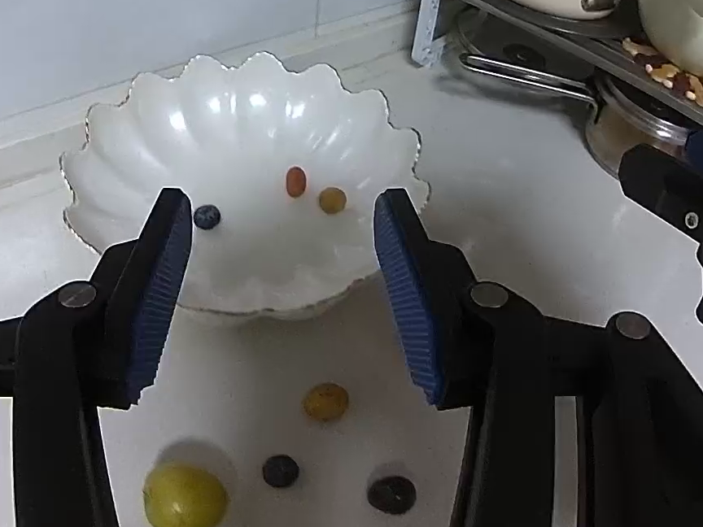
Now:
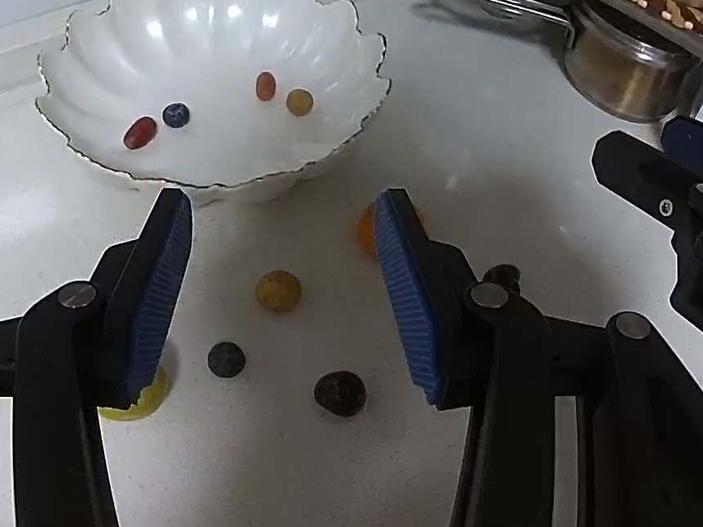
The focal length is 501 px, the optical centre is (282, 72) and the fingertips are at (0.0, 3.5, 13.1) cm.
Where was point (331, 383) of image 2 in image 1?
[384, 488]
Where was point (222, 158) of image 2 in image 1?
[256, 263]
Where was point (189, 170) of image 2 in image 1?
[225, 278]
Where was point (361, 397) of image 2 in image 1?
[412, 496]
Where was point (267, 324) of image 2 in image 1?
[317, 434]
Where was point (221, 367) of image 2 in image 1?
[276, 479]
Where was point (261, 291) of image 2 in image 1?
[310, 404]
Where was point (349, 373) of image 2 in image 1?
[401, 478]
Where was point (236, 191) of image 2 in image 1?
[282, 314]
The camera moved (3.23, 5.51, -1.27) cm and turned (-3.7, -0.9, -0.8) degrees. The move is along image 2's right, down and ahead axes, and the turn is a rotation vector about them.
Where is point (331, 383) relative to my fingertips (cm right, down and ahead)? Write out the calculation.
Same point in image 1: (384, 488)
Lens distortion: too large to triangulate
Depth: about 23.2 cm
Right of the camera: about 2.7 cm
Down from the camera: about 16.8 cm
Offset = (right, down, depth) - fingertips = (2.7, 16.8, 23.2) - (0.0, 3.5, 13.1) = (2.7, 13.3, 10.1) cm
Between the fingers? no
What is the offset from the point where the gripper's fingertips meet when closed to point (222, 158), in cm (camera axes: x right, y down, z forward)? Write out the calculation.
Same point in image 1: (256, 263)
Lens distortion: too large to triangulate
Depth: about 38.7 cm
Right of the camera = (x - centre x) * depth / focal length = (222 - 282) * 38.7 / 501 = -4.6 cm
Down from the camera = (y - centre y) * depth / focal length = (158 - 72) * 38.7 / 501 = 6.6 cm
Offset = (right, down, depth) - fingertips = (-4.6, 6.6, 38.7) - (0.0, 3.5, 13.1) = (-4.6, 3.1, 25.6) cm
Between the fingers? no
